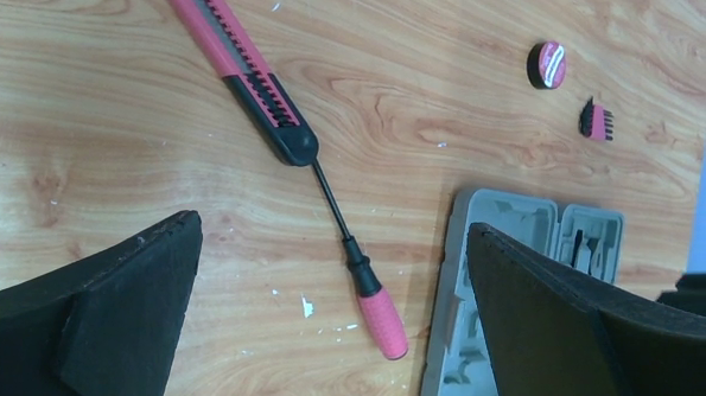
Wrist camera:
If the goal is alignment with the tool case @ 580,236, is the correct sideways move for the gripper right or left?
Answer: right
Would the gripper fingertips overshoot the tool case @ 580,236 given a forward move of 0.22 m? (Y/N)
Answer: Y
